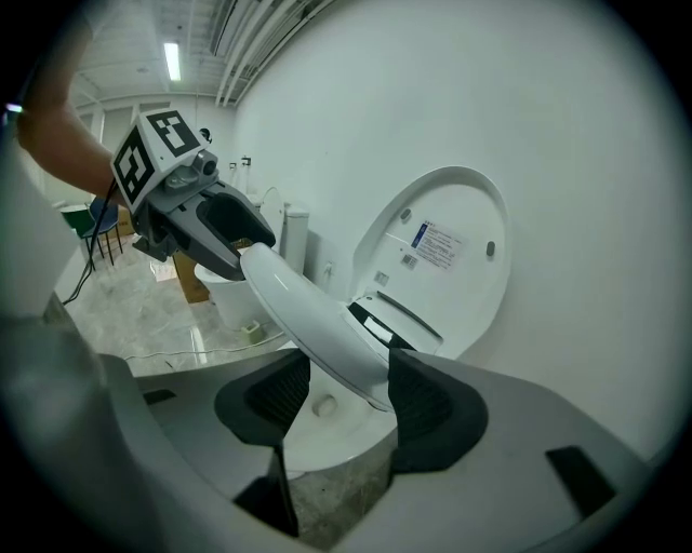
does the spot at pixel [437, 283] exceed 30 cm in distance from the camera
(A) Yes (B) No
=> (A)
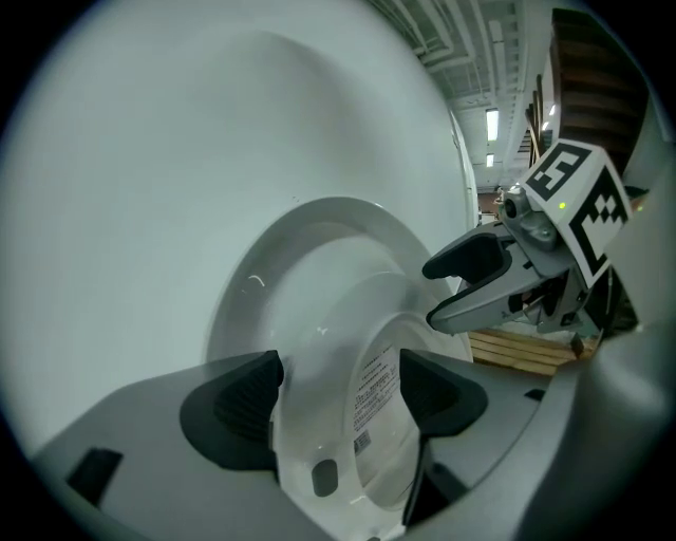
does the spot at pixel [481, 236] exceed 9 cm in distance from the camera
(A) No (B) Yes
=> (B)
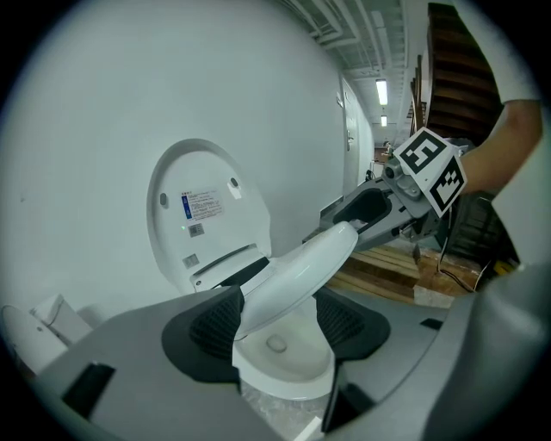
does the toilet seat at [296, 270] exceed 4.5 cm in distance from the camera
(A) Yes (B) No
=> (A)
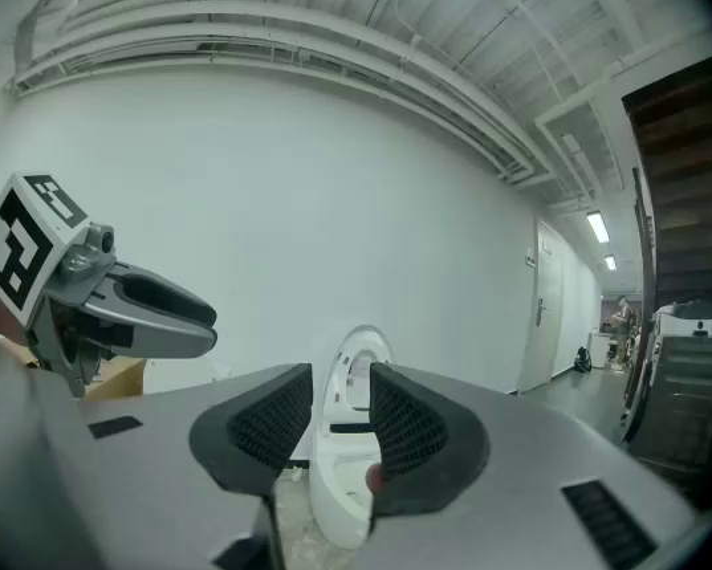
does the upright seat at [359, 379] exceed 50 cm in distance from the camera
(A) No (B) Yes
=> (B)
